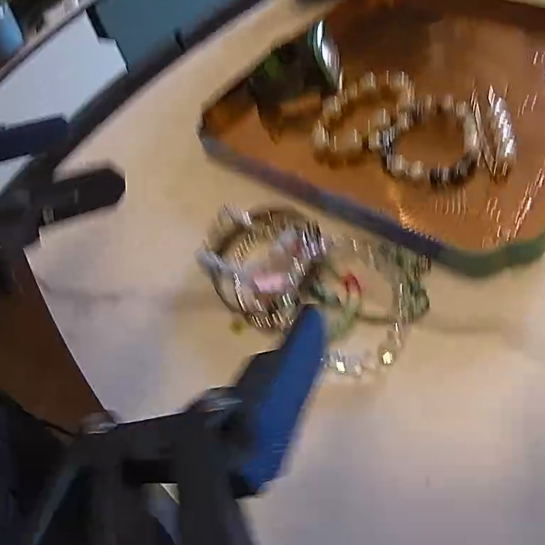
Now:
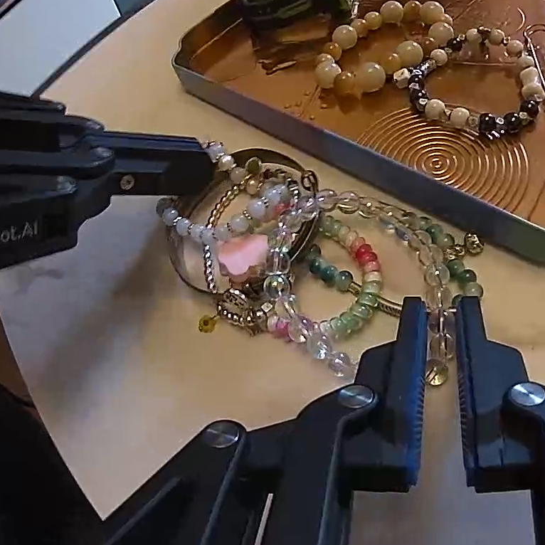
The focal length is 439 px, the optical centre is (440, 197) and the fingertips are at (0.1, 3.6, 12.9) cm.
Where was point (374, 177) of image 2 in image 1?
[357, 220]
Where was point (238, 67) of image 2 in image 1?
[250, 137]
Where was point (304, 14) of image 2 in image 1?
[299, 92]
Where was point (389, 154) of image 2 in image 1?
[366, 203]
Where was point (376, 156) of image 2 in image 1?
[357, 206]
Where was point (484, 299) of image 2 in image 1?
[433, 302]
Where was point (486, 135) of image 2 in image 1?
[436, 185]
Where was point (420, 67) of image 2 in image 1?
[388, 132]
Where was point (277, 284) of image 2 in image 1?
[286, 302]
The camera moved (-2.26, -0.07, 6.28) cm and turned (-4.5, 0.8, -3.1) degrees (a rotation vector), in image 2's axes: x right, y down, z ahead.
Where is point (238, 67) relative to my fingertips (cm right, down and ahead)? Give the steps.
Match in image 1: (250, 137)
Lens distortion: too large to triangulate
Depth by eye ≈ 21.9 cm
Right of the camera ≈ -11.3 cm
Down from the camera ≈ -7.3 cm
From the fingertips = (right, down, depth) - fingertips = (-11.3, -7.3, 21.9) - (0.1, 3.6, 12.9) = (-11.4, -10.9, 9.0) cm
Between the fingers? no
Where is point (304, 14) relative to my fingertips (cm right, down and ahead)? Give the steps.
Match in image 1: (299, 92)
Lens distortion: too large to triangulate
Depth by eye ≈ 22.3 cm
Right of the camera ≈ -7.7 cm
Down from the camera ≈ -10.3 cm
From the fingertips = (right, down, depth) - fingertips = (-7.7, -10.3, 22.3) - (0.1, 3.6, 12.9) = (-7.8, -13.9, 9.4) cm
Between the fingers? no
